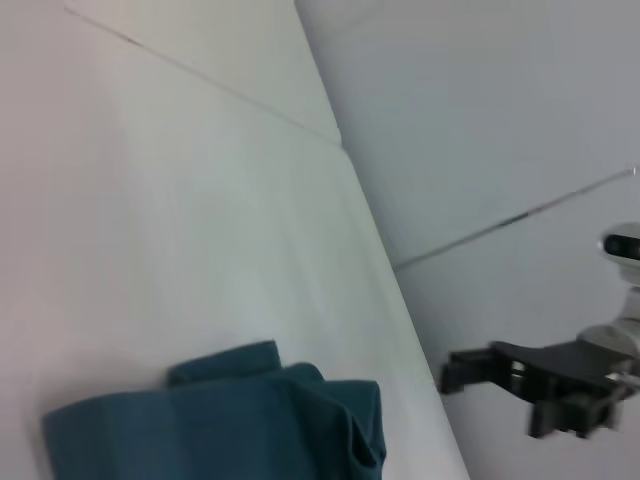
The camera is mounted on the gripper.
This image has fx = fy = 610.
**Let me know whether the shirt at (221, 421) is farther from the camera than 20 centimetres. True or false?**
true

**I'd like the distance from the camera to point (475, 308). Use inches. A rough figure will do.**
About 35 inches from the camera.

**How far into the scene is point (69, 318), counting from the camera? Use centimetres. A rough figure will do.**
The depth is 35 centimetres.

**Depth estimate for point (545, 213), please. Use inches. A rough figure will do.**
It's roughly 33 inches from the lens.

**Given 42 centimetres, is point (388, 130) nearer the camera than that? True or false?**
false

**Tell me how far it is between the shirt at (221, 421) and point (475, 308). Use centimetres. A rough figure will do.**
Roughly 57 centimetres.

